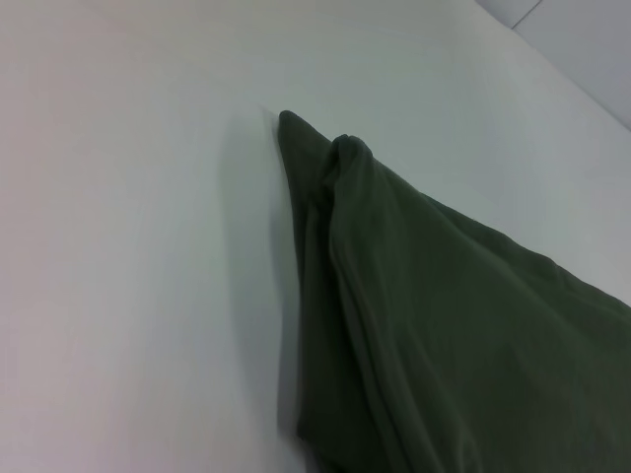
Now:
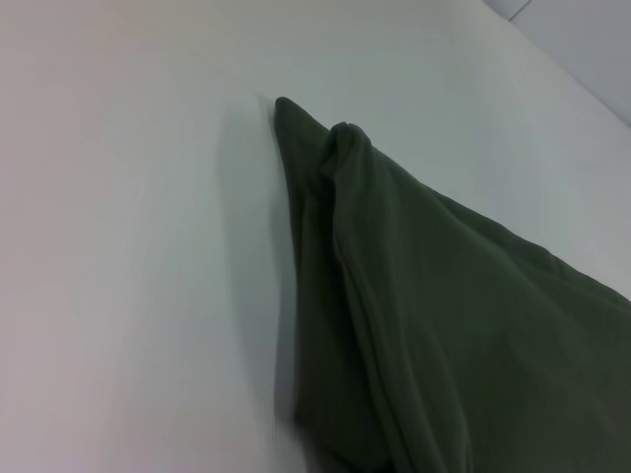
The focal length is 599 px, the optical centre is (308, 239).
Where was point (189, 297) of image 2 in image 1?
[193, 308]
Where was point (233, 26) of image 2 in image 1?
[236, 39]
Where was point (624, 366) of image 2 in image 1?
[625, 373]
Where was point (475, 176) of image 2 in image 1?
[477, 185]
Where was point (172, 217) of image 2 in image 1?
[176, 230]
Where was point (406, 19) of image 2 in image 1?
[408, 28]
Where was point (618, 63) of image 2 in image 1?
[621, 69]
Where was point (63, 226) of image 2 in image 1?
[71, 240]
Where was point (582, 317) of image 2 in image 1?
[583, 325]
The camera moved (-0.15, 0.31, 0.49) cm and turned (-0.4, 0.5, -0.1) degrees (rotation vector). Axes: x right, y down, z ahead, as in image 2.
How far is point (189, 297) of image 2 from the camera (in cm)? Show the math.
In image 1: (193, 308)
Lens distortion: small
Without the rotation = (193, 308) rotated by (0.4, -0.5, 0.1) degrees = (188, 304)
Shift in y = 304 - 297 = 7 px, too small to triangulate
Depth ~ 21.0 cm
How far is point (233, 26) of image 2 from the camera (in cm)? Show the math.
In image 1: (236, 39)
Lens distortion: small
Without the rotation = (236, 39) rotated by (0.4, -0.5, 0.1) degrees = (231, 34)
Shift in y = 34 - 26 = 8 px, too small to triangulate
Depth ~ 34.5 cm
